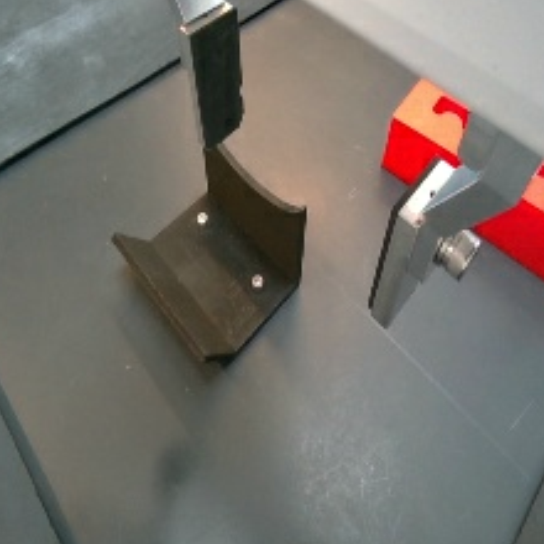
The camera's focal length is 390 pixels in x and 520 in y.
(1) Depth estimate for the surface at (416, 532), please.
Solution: 10.0 in
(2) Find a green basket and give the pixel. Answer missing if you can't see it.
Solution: missing
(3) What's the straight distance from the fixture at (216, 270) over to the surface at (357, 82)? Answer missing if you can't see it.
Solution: 10.8 in
